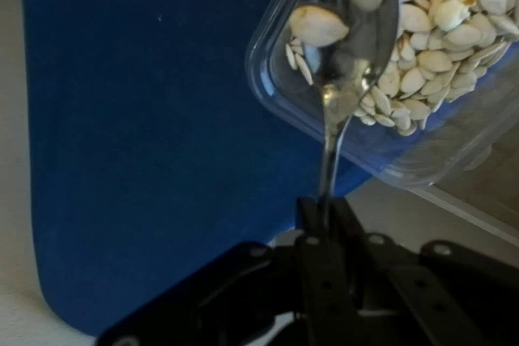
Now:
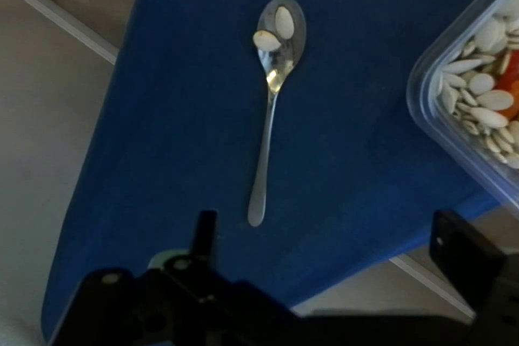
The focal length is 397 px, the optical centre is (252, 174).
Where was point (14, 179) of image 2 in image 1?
[10, 167]
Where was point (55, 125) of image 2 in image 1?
hidden
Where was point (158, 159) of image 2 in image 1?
[88, 151]
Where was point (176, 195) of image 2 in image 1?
[113, 180]
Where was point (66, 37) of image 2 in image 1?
hidden
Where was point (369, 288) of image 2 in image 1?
[381, 216]
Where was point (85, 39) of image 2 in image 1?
hidden
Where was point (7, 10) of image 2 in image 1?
out of view
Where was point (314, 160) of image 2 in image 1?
[221, 135]
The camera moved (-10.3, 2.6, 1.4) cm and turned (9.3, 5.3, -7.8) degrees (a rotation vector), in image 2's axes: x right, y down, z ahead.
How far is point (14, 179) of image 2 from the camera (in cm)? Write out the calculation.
Same point in image 1: (10, 167)
Lens distortion: small
With the camera's turn undone = (10, 167) rotated by (-9.3, -5.3, 7.8) degrees = (-46, 195)
Shift in x = -46 - 14 = -60 px
Pixels from centre = -46 - 252 = -298 px
Depth = (focal length * move right - pixels from centre * move ahead) / shift = (397 * (-10.3) - (-298) * 1.4) / (-60) = (-4089.1 - (-417.2)) / (-60) = -3671.9 / (-60) = 61.2 cm
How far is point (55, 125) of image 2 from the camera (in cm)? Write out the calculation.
Same point in image 1: hidden, so can't triangulate
Depth: about 77.6 cm
